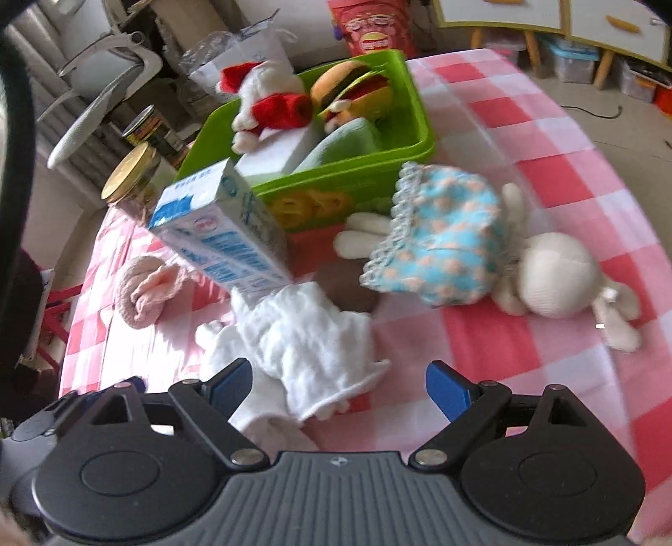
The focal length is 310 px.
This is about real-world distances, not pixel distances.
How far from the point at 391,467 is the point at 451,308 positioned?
0.157 m

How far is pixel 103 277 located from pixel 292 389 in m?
0.423

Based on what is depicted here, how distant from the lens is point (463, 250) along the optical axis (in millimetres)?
151

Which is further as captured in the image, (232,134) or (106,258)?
(106,258)

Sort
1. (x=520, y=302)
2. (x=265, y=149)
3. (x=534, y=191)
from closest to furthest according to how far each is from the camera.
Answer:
1. (x=520, y=302)
2. (x=534, y=191)
3. (x=265, y=149)

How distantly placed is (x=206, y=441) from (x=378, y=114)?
0.292m

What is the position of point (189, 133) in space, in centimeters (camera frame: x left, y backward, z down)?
(64.8, -112.9, -69.2)

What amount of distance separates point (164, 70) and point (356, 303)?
1.416m

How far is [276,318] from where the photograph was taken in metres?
0.184

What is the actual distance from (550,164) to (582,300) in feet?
0.495

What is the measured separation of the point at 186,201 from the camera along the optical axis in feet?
0.575

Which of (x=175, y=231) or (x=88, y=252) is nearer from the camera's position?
(x=175, y=231)

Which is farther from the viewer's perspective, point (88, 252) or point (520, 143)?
point (88, 252)

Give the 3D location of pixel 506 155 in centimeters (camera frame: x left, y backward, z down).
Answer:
(-15.1, -23.3, -12.3)

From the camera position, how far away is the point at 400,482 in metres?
0.049

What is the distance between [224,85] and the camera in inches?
11.71

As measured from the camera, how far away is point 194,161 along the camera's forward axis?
30.4cm

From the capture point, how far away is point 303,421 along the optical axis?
16.8cm

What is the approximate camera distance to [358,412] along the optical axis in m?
0.186

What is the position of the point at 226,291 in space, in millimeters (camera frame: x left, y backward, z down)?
(102, -273, 0)

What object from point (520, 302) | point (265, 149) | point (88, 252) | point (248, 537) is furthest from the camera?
point (88, 252)

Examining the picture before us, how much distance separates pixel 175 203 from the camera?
180 mm

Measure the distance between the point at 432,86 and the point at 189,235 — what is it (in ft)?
1.076
